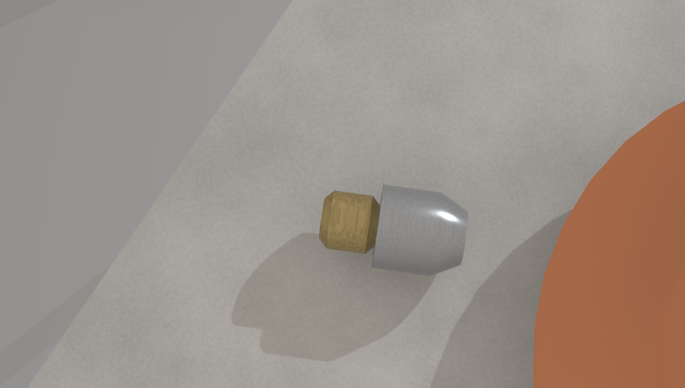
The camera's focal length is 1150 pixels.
- the plug at pixel (397, 229) distance from viewpoint: 27.6 centimeters
- the spot at pixel (88, 351) distance from viewpoint: 29.1 centimeters
- the spot at pixel (11, 196) distance from viewpoint: 59.0 centimeters
